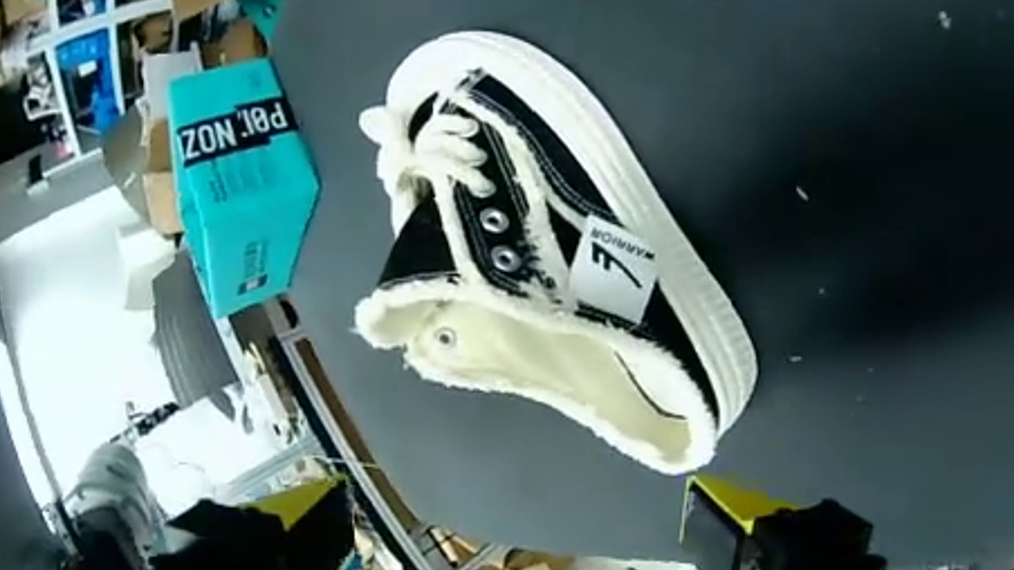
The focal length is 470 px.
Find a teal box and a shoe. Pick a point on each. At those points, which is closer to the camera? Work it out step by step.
Teal box: at (247, 189), depth ≈ 44.6 cm
Shoe: at (541, 279), depth ≈ 16.8 cm
Depths: 16.8 < 44.6
Closer to the camera: shoe
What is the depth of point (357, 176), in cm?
42.1
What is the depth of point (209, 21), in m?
2.046
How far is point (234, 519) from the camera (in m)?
0.068
